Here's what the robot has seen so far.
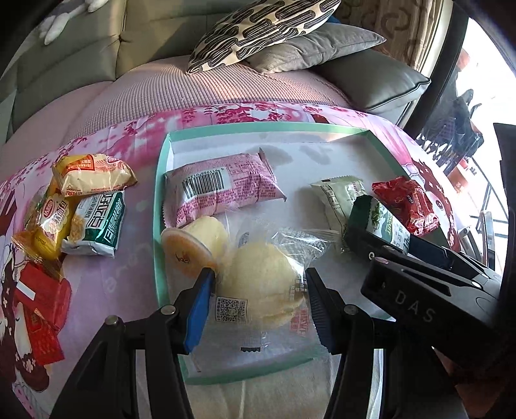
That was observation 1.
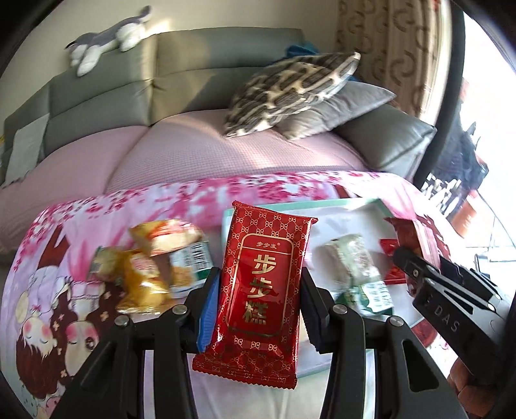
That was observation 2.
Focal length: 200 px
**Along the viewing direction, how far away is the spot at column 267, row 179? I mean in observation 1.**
16.1 cm

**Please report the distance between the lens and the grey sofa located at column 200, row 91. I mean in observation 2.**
70.0 cm

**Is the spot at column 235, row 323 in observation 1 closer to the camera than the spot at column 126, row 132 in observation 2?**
yep

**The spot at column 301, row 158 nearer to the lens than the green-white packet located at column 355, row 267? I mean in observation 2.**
nope

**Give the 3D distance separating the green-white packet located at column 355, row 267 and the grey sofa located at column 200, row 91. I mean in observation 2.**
87.2 cm

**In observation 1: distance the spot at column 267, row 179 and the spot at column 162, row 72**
45.5 cm

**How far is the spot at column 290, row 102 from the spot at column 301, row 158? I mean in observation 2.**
15.0 cm

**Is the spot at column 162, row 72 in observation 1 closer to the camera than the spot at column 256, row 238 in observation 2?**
nope

